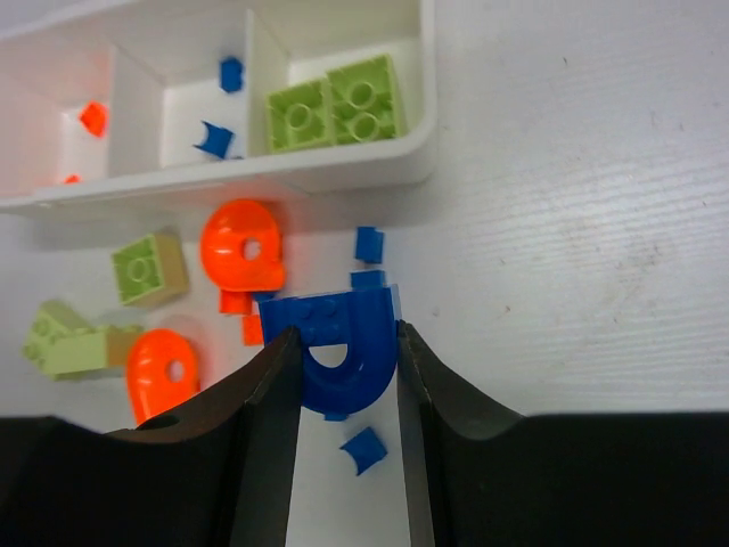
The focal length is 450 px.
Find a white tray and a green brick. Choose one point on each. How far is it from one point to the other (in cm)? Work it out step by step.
White tray: pixel (142, 57), depth ≈ 25.1 cm
Green brick: pixel (150, 270), depth ≈ 24.5 cm
Difference in the image plane ≈ 12.1 cm
Depth difference = 25.1 - 24.5 = 0.6 cm
Distance = √(difference in the image plane² + depth difference²) = √(12.1² + 0.6²) = 12.1 cm
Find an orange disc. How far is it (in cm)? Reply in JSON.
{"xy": [163, 378], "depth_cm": 25.0}
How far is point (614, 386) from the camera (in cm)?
18.7
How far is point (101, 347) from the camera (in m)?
0.24
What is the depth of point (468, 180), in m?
0.21
